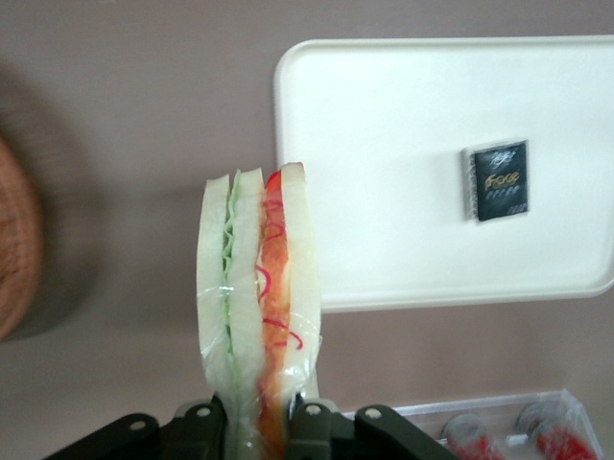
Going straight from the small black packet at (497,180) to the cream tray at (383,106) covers 5.0 inches.
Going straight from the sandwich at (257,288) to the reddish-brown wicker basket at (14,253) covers 11.4 inches.
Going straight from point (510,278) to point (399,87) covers 9.5 inches.
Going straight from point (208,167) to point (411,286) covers 9.7 inches.
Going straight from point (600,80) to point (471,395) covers 14.6 inches.
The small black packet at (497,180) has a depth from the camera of 13.6 inches.
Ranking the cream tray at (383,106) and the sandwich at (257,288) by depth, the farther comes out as the cream tray.
